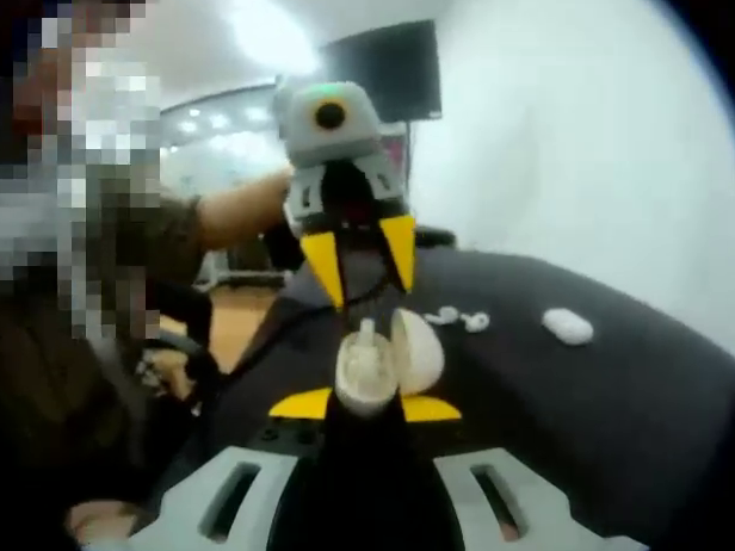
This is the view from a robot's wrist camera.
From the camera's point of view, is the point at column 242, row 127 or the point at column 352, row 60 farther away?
Seen from the camera, of the point at column 352, row 60 and the point at column 242, row 127 the further one is the point at column 242, row 127.
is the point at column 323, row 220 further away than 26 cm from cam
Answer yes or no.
no
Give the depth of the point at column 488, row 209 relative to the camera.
The camera is separated from the point at column 488, row 209 by 100.7 cm.
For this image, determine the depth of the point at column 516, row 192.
The distance from the camera to the point at column 516, row 192 comes out to 79.6 cm.
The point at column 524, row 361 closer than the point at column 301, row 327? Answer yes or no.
yes
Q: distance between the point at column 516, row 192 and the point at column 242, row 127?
Measured point to point, the point at column 516, row 192 and the point at column 242, row 127 are 292.6 cm apart.
